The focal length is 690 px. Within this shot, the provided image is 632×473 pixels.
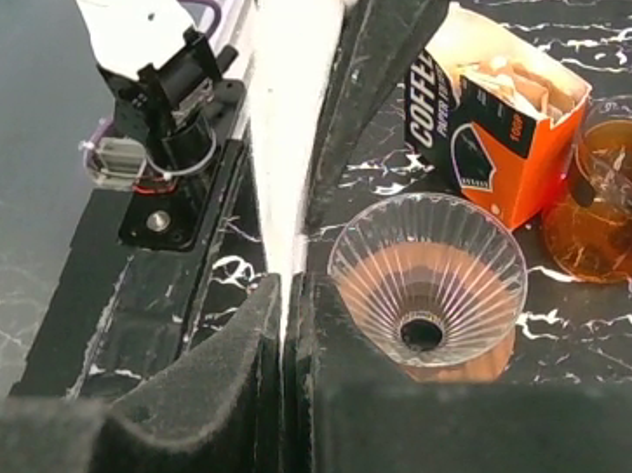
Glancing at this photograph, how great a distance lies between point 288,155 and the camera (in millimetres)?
136

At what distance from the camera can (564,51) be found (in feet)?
2.184

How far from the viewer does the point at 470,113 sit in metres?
0.509

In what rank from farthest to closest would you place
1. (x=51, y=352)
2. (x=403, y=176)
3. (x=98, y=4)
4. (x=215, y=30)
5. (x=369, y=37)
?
(x=215, y=30) → (x=403, y=176) → (x=51, y=352) → (x=98, y=4) → (x=369, y=37)

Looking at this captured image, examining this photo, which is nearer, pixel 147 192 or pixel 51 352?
pixel 51 352

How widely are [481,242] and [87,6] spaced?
313 millimetres

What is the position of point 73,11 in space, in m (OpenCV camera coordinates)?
(-0.283, -0.264, 0.792)

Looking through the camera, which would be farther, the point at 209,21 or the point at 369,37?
the point at 209,21

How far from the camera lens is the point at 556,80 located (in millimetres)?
476

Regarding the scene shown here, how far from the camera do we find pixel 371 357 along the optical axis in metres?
0.094

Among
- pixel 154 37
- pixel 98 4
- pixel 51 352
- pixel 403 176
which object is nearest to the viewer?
pixel 98 4

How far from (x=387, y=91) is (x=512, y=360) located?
0.404 meters

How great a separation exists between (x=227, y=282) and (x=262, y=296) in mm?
453

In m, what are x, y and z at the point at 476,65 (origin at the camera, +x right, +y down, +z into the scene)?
(0.118, -0.126, 0.495)

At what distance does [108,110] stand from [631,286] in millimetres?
514

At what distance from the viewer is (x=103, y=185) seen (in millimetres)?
639

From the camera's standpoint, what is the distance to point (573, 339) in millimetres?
510

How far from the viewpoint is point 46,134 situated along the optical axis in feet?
2.258

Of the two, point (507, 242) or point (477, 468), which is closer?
point (477, 468)

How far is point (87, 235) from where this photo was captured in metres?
0.612

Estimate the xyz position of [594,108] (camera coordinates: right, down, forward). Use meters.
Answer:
(0.254, -0.117, 0.614)

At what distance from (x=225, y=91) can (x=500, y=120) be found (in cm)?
30.5

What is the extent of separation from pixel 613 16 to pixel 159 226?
19.62 inches
